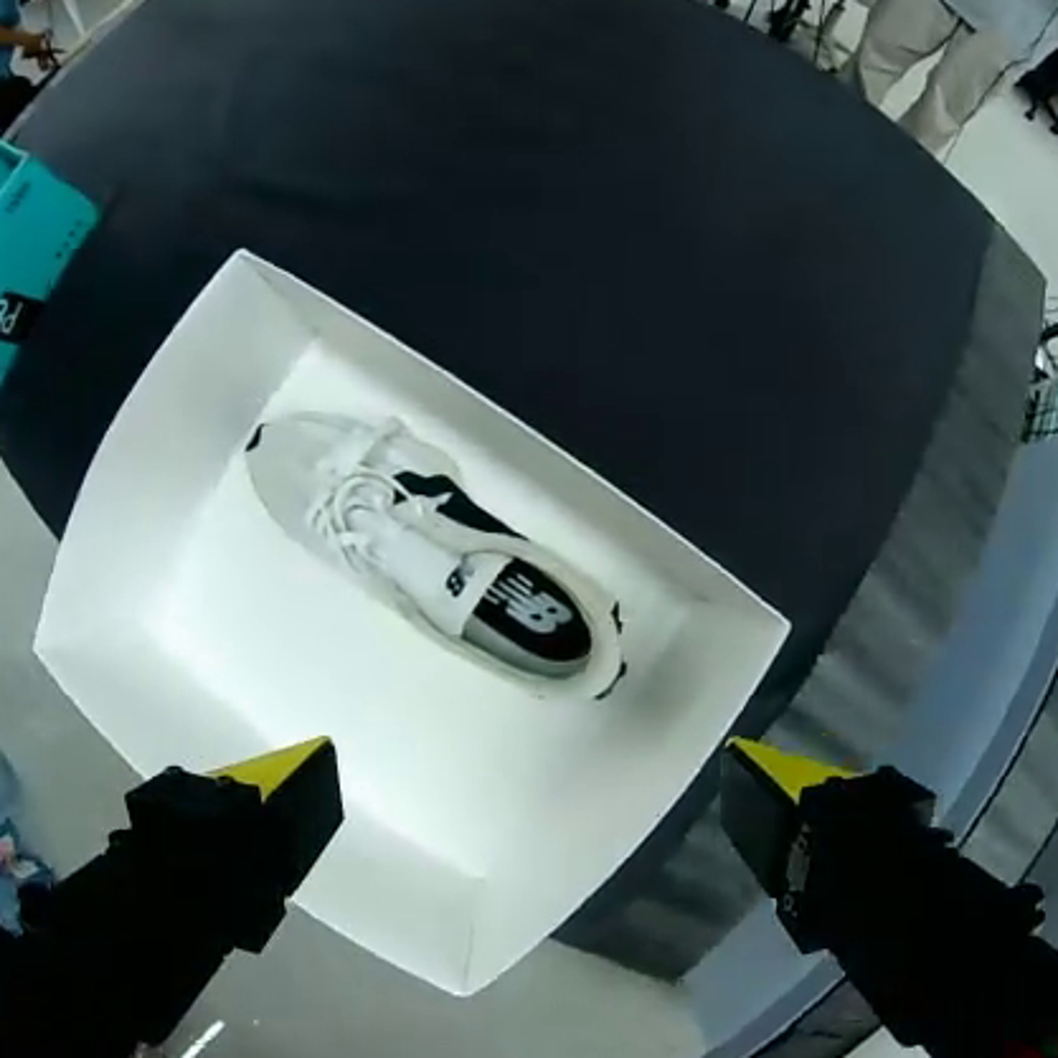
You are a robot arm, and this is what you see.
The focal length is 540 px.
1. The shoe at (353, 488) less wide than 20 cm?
Yes.
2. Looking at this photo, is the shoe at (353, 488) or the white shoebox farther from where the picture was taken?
Checking the shoe at (353, 488) against the white shoebox, the farther from the camera turns out to be the white shoebox.
